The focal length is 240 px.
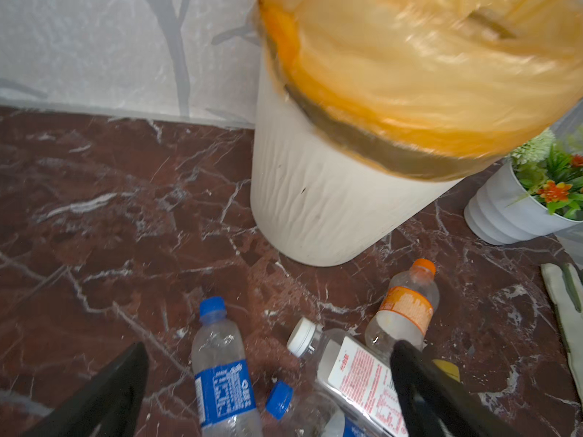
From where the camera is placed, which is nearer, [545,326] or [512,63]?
[512,63]

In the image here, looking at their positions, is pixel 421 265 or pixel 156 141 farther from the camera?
pixel 156 141

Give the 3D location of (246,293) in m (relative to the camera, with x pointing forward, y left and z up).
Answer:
(0.334, 0.064, -0.096)

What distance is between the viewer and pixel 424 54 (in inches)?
4.99

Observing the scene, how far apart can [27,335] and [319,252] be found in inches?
13.71

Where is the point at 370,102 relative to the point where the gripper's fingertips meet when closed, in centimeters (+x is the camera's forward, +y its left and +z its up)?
(5.8, -5.6, 11.5)

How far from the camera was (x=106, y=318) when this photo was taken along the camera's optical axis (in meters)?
0.274

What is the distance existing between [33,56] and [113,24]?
15.1 cm

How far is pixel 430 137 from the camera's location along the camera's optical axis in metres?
0.160

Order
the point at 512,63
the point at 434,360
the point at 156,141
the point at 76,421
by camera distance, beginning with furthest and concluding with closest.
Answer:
the point at 156,141
the point at 434,360
the point at 512,63
the point at 76,421

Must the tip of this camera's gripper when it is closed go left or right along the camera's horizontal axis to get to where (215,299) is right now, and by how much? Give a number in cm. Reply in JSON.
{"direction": "left", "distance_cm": 8.1}

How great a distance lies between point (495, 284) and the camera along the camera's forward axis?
45.6 cm

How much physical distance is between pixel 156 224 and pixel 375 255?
34.9cm

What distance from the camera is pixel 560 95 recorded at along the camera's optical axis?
0.481 feet

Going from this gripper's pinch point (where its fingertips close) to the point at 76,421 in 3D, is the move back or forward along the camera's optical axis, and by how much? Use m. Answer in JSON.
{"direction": "back", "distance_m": 0.036}

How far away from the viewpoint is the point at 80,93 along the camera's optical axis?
422 millimetres

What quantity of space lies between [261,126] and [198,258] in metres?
0.192

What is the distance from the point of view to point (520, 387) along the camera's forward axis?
373 millimetres

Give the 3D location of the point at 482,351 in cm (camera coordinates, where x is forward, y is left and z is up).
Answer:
(38.6, -27.5, -18.1)

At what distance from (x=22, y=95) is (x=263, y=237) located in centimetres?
50.7

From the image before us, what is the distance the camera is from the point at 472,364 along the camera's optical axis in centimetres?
37.1

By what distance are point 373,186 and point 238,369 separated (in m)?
0.207

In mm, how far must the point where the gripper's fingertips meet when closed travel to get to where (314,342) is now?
213

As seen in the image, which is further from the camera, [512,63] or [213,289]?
[213,289]

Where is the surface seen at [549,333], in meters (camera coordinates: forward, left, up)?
(0.434, -0.410, -0.172)

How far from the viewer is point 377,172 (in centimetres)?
19.8

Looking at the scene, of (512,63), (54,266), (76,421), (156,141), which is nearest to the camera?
(76,421)
